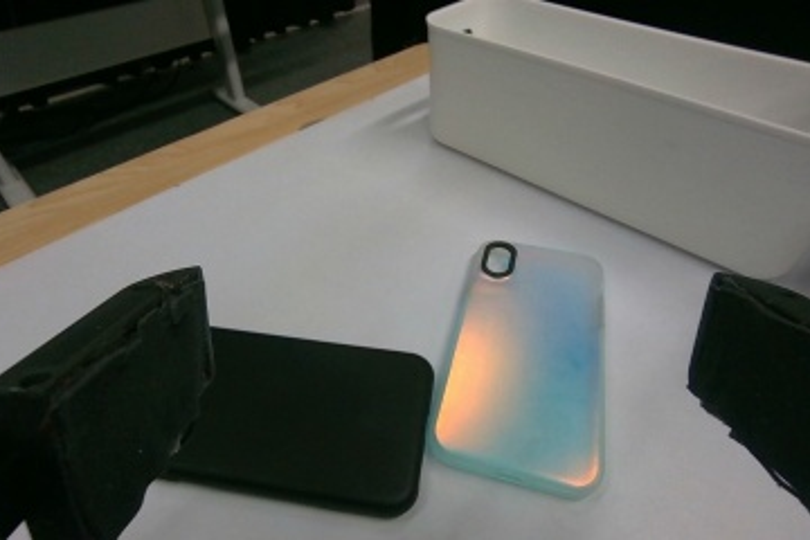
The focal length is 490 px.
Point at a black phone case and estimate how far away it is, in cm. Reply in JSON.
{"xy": [302, 419], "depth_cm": 21.5}
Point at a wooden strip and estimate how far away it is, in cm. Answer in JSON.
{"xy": [156, 172], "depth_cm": 40.8}
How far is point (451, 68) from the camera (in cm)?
34.2
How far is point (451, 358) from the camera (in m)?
0.250
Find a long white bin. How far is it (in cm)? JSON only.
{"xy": [651, 124], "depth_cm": 27.3}
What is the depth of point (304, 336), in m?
0.260
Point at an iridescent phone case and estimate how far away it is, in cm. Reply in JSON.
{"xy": [525, 367], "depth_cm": 24.7}
